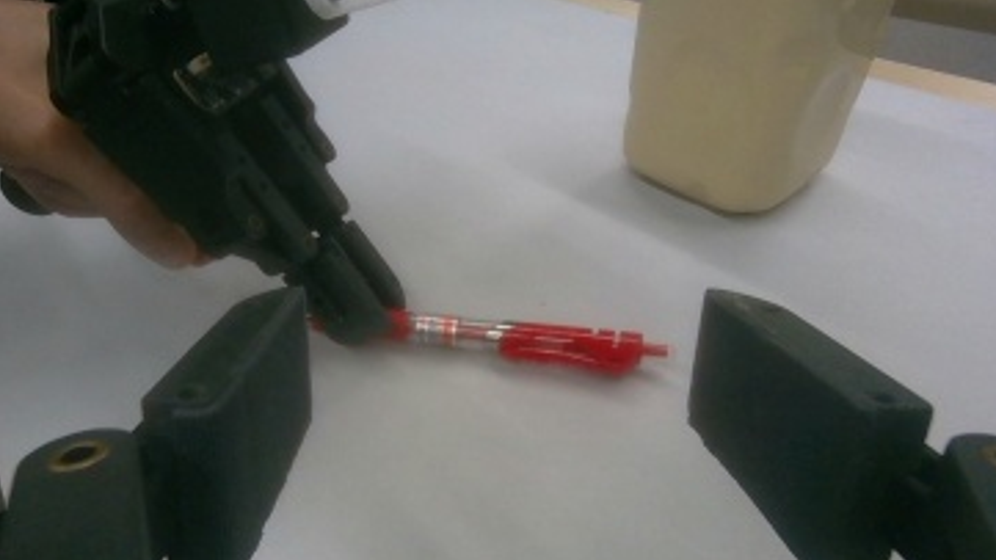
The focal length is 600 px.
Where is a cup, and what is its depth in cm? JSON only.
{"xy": [762, 23], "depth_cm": 22.3}
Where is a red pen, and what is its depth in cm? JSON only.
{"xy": [608, 351], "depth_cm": 21.2}
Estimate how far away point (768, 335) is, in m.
0.083
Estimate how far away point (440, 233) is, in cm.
29.1
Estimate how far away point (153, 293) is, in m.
0.270
